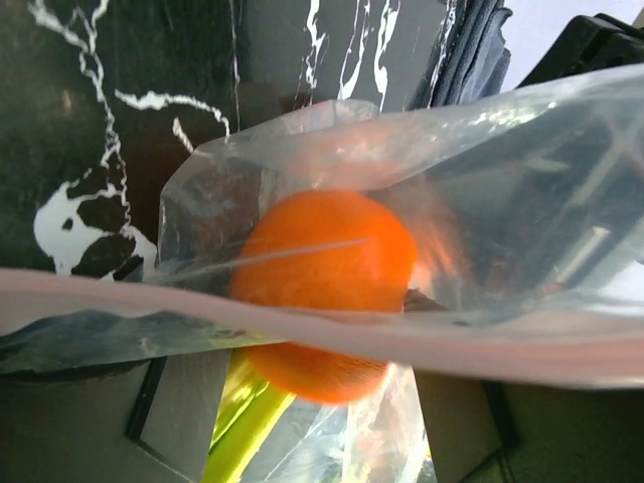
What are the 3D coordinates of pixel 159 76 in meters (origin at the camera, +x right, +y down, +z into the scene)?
(-0.036, -0.037, 0.086)

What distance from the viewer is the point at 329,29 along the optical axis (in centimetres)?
14.3

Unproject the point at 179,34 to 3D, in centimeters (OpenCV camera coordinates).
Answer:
(-3.2, -4.7, 8.6)

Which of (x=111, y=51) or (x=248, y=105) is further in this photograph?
(x=248, y=105)

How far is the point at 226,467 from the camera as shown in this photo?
0.159 meters

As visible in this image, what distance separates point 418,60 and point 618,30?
0.472ft

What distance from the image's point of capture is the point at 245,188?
0.125 m

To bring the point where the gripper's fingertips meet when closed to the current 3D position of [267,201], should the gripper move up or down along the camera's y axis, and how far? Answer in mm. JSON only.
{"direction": "up", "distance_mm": 34}

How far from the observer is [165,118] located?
91 mm

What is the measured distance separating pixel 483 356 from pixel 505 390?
0.017 meters

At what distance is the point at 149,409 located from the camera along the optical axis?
8.0 centimetres

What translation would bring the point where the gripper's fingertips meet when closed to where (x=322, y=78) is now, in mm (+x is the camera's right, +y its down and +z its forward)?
(1, -84, 3)

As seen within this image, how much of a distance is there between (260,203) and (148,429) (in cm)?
7.3

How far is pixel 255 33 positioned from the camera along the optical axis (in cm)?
10.8

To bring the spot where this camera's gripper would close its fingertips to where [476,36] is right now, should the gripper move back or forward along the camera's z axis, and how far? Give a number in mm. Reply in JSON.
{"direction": "forward", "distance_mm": 189}

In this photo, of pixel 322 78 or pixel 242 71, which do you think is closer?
pixel 242 71

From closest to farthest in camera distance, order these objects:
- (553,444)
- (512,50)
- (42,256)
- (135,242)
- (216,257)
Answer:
(553,444) < (42,256) < (135,242) < (216,257) < (512,50)

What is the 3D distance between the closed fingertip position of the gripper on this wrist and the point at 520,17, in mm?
560

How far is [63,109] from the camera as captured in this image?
7.0cm

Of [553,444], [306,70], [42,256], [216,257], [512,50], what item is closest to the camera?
[553,444]

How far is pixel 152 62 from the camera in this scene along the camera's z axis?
0.271 ft

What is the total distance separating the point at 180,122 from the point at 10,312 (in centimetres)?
5.4

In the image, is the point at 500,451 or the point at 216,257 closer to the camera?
the point at 500,451

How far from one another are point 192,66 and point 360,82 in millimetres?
111

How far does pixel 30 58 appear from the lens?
2.47 inches

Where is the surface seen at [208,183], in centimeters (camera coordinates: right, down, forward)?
(-3.3, -1.8, 11.3)
